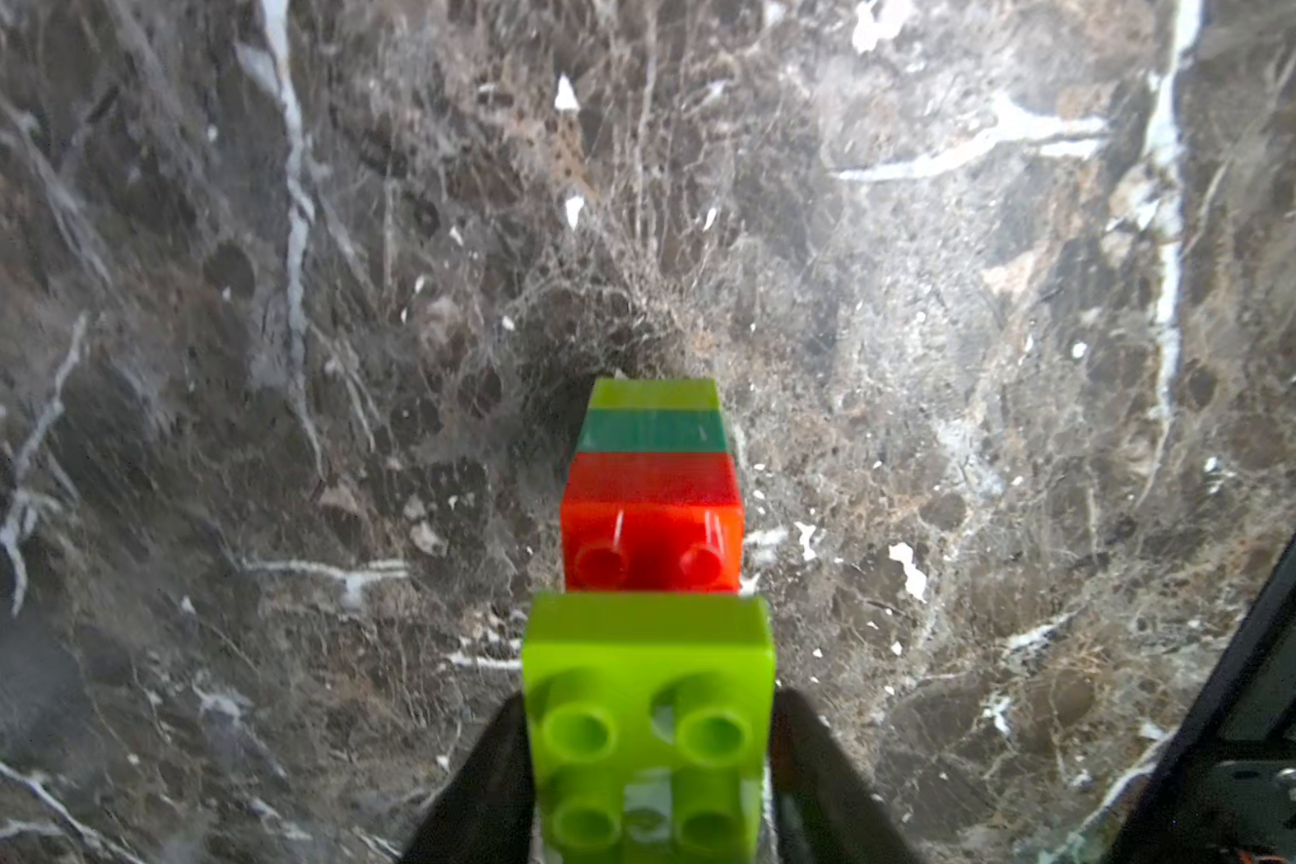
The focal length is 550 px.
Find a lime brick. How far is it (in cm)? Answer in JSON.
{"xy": [645, 671], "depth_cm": 7.3}
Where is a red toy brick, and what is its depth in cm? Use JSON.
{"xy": [651, 510], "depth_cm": 10.2}
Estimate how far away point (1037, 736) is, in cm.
26.4
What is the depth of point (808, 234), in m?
0.165
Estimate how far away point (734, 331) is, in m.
0.179
